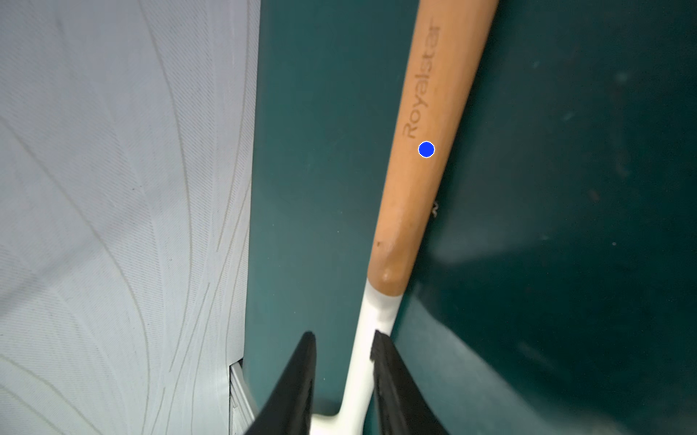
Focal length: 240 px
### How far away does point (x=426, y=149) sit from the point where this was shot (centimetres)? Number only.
7.8

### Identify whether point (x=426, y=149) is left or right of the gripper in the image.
right

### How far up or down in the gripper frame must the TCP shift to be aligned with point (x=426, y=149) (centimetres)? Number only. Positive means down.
-6.9

